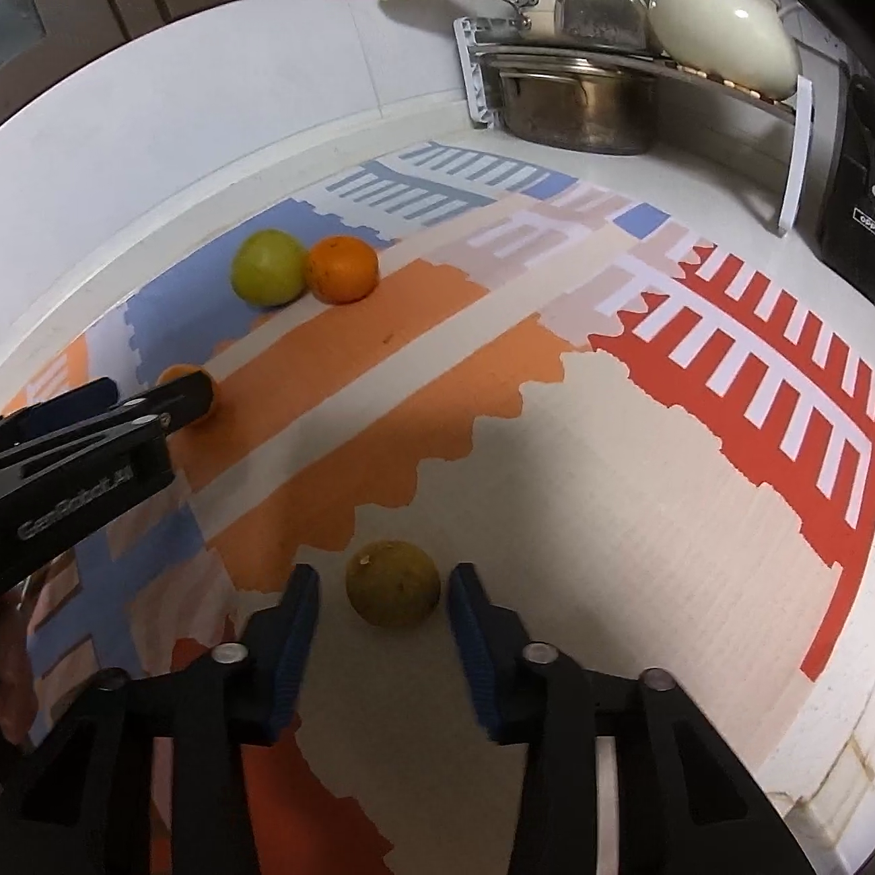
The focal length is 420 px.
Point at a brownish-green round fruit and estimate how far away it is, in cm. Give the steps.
Pixel: (394, 584)
Endpoints: (346, 584), (440, 584)
Size in pixels = 440 − 346 = 94 px
True size ≈ 2.7 cm
Depth = focal length × true size ÷ size in pixels = 420 × 2.7 ÷ 94 = 12.1 cm
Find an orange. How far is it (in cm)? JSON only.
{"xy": [341, 265], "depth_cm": 19.9}
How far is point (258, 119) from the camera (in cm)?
29.4
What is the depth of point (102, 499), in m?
0.085
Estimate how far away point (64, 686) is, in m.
0.131
